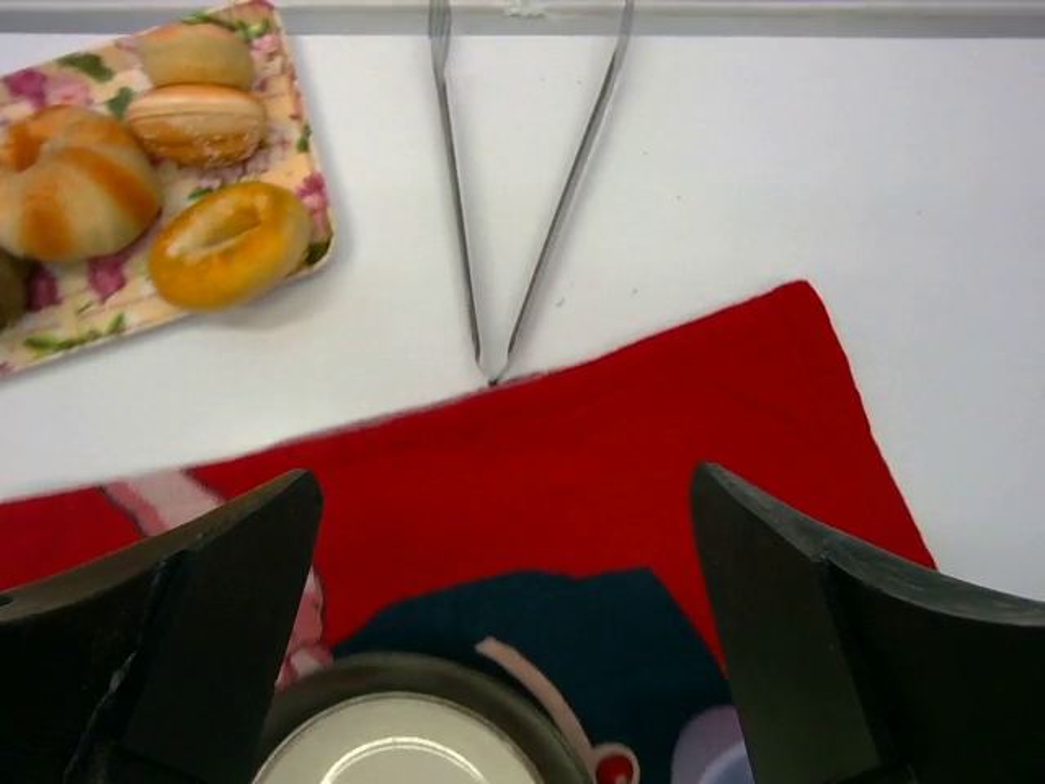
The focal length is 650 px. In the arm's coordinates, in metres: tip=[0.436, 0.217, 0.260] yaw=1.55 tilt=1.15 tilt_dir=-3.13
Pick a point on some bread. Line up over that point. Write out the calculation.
Bread: at (82, 195)
Spot straight below the gripper: (548, 538)
Gap right in the picture ≈ -0.263 m
Gap up in the picture ≈ 0.194 m
Picture right, in the arm's axes = (cos(yaw), sin(yaw)) = (cos(1.55), sin(1.55)) = (0.021, 1.000)
Picture up, in the arm's axes = (-sin(yaw), cos(yaw)) = (-1.000, 0.021)
Move = gap right × picture right + gap up × picture up = -0.263 × (0.021, 1.000) + 0.194 × (-1.000, 0.021) = (-0.200, -0.259) m
Target = tip + move = (0.436, 0.217) + (-0.200, -0.259) = (0.236, -0.042) m
Distance to move = √((-0.200)² + (-0.259)²) = 0.327 m
Lined up before moving (within 0.02 m)? 0.327 ≥ 0.02, so no
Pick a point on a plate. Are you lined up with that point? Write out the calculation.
Plate: at (103, 301)
Spot straight below the gripper: (548, 538)
Gap right in the picture ≈ -0.286 m
Gap up in the picture ≈ 0.153 m
Picture right, in the arm's axes = (cos(yaw), sin(yaw)) = (cos(1.55), sin(1.55)) = (0.021, 1.000)
Picture up, in the arm's axes = (-sin(yaw), cos(yaw)) = (-1.000, 0.021)
Move = gap right × picture right + gap up × picture up = -0.286 × (0.021, 1.000) + 0.153 × (-1.000, 0.021) = (-0.159, -0.283) m
Target = tip + move = (0.436, 0.217) + (-0.159, -0.283) = (0.277, -0.066) m
Distance to move = √((-0.159)² + (-0.283)²) = 0.325 m
Lined up (within 0.02 m)? 0.325 ≥ 0.02, so no
